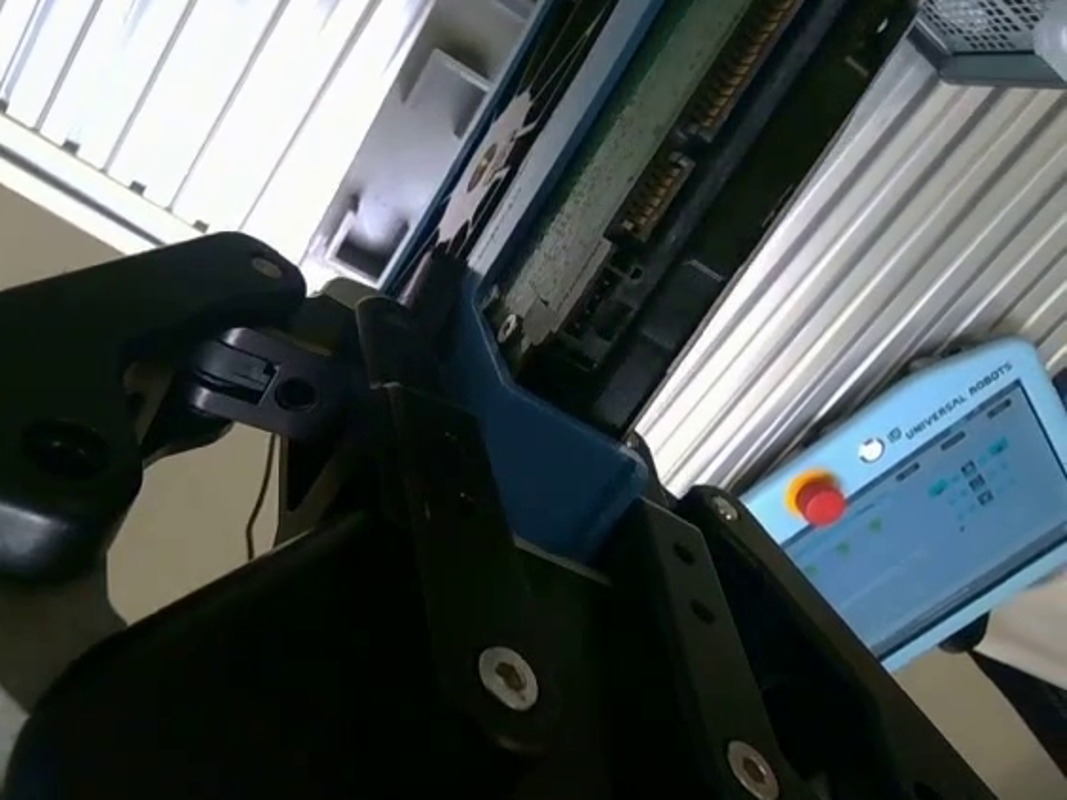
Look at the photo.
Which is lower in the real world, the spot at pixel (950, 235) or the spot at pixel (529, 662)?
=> It's the spot at pixel (950, 235).
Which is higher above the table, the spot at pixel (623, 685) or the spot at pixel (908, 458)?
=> It's the spot at pixel (623, 685).
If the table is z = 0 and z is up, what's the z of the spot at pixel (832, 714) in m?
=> It's 0.385 m up.
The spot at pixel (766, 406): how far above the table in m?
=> It's 0.000 m up.
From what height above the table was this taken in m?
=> The camera is at 0.450 m.
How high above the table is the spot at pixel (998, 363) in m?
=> It's 0.028 m up.
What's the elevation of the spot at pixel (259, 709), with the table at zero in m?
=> Its height is 0.403 m.
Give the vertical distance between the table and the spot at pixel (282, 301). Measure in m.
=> It's 0.344 m up.
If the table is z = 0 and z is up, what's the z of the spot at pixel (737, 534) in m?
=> Its height is 0.357 m.
